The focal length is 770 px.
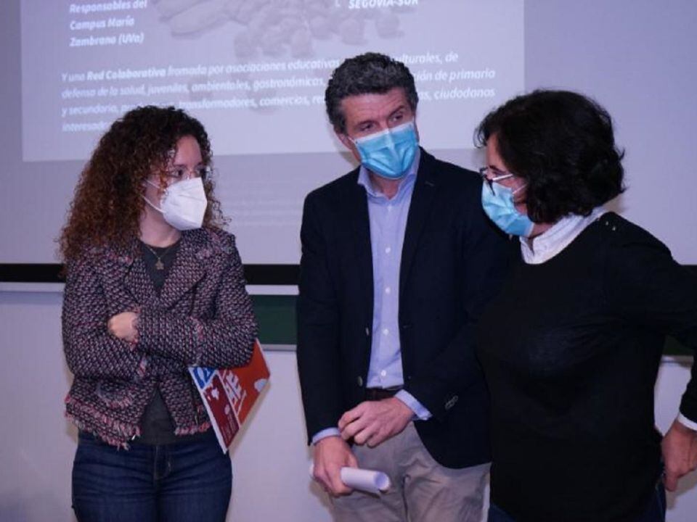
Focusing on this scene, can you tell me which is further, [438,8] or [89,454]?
[438,8]

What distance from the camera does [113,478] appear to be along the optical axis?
1.89 metres

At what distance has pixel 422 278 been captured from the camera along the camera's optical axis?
193 cm

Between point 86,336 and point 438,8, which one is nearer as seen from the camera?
point 86,336

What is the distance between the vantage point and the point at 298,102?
319 cm

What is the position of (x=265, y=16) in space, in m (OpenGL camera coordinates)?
(-0.34, 1.01, -3.20)

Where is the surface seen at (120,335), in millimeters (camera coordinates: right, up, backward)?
(-557, -182, -1881)

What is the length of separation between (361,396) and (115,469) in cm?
63

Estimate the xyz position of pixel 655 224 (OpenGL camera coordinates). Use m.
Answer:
(1.17, 0.14, -2.97)

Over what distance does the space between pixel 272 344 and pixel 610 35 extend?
184 centimetres

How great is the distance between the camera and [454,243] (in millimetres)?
1950

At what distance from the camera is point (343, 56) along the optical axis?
3133 millimetres

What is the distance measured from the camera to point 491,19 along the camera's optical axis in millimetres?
2999

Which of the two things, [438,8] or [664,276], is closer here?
[664,276]

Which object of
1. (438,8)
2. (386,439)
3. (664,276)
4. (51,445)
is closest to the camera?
(664,276)

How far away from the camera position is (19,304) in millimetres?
3618

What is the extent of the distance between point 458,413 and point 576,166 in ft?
2.32

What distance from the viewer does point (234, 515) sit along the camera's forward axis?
3483 mm

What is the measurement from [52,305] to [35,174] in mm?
613

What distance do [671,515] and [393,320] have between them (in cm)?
185

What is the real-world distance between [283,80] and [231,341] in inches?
60.3

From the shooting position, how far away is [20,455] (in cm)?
365

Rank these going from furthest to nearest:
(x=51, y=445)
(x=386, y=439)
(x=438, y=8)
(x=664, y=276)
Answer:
1. (x=51, y=445)
2. (x=438, y=8)
3. (x=386, y=439)
4. (x=664, y=276)
